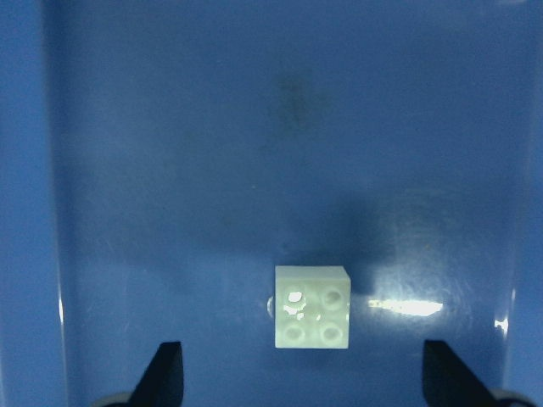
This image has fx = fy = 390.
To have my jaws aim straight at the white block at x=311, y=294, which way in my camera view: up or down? Move up in the image.
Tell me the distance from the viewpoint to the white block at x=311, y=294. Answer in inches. Maybe 7 inches.
